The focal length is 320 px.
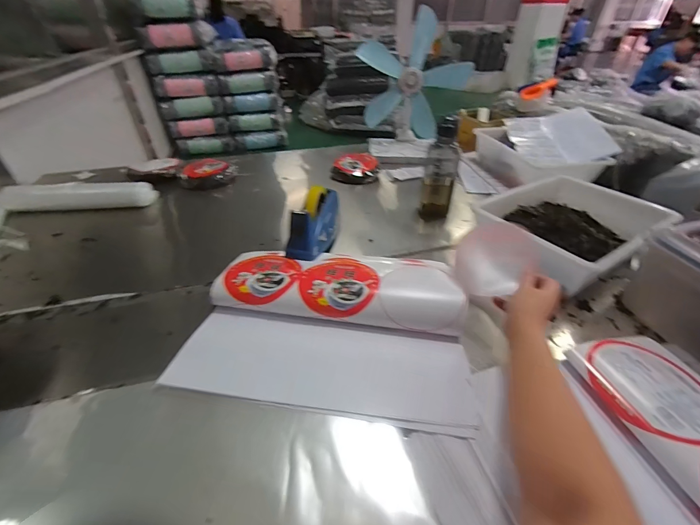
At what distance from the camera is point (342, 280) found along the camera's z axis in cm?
59.6

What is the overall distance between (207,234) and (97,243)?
1.049 ft

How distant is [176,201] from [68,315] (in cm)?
58.7

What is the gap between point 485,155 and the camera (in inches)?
45.06

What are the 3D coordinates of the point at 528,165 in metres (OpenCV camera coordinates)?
(0.572, -0.312, 1.040)

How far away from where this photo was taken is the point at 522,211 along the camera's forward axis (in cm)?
80.6

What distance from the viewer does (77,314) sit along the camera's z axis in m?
0.615

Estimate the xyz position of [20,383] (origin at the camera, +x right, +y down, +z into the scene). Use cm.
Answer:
(-53.8, 19.8, 53.1)

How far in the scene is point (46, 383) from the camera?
55.2 cm

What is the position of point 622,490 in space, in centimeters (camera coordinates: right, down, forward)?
(21.6, 18.1, 25.8)

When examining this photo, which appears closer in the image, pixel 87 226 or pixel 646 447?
pixel 646 447

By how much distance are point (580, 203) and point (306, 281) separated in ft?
2.503

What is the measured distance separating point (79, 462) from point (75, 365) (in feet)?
0.676

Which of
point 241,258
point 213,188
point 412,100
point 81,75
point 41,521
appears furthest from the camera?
point 81,75

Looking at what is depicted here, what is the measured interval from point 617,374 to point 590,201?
21.87 inches

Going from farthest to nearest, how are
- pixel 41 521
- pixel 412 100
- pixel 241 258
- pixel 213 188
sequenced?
pixel 412 100, pixel 213 188, pixel 241 258, pixel 41 521

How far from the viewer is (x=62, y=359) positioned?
0.570m

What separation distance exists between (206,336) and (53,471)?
241mm

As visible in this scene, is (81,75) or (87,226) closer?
(87,226)

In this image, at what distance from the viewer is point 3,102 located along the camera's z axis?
114.8 centimetres

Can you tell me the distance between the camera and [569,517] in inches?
9.83

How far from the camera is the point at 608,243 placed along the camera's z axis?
66.8 centimetres

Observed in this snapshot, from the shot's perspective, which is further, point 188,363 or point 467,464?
point 188,363
